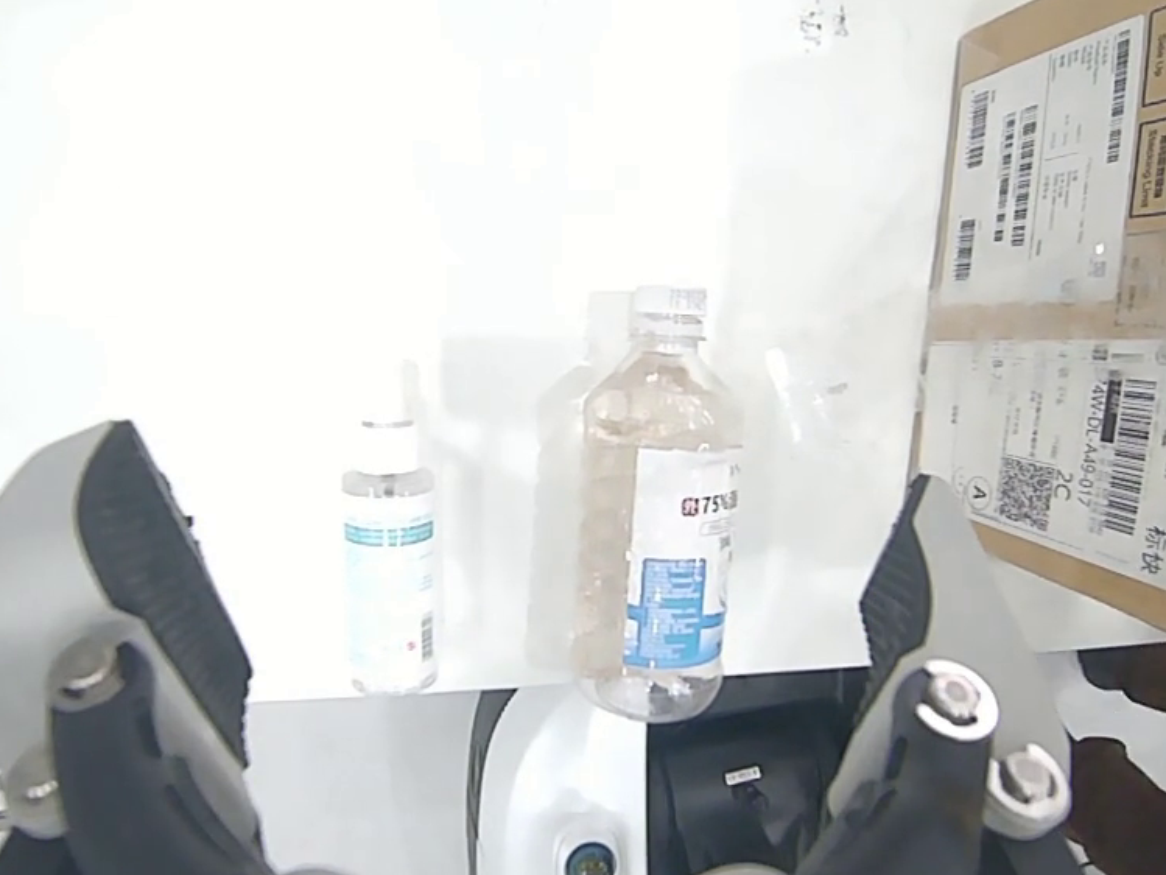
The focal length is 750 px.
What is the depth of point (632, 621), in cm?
30.0
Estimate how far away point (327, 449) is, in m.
0.327
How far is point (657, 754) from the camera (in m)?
0.814
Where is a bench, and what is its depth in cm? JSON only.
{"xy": [346, 7], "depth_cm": 29.5}
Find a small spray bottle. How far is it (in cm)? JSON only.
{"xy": [388, 550], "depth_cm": 30.2}
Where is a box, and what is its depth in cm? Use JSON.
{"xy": [1112, 302], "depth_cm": 26.3}
